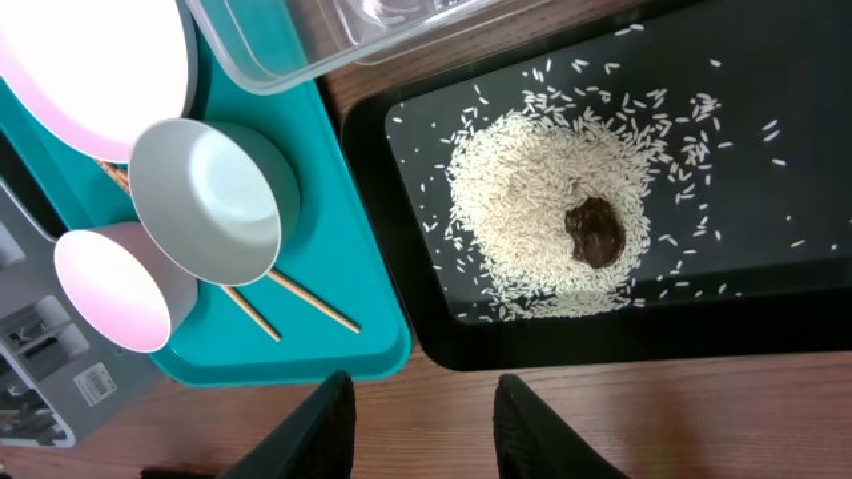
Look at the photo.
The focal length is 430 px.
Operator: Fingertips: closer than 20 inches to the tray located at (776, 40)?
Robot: yes
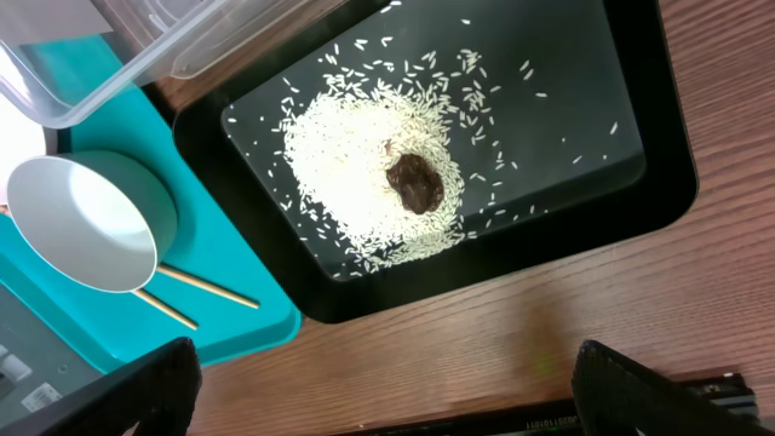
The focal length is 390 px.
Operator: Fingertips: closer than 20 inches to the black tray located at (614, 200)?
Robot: yes
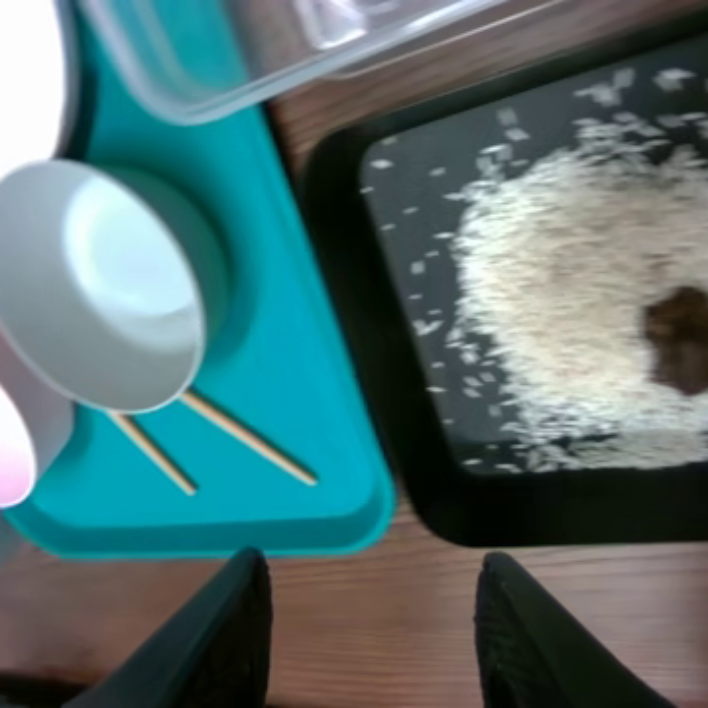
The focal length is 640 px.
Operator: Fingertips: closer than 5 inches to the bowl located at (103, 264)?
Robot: no
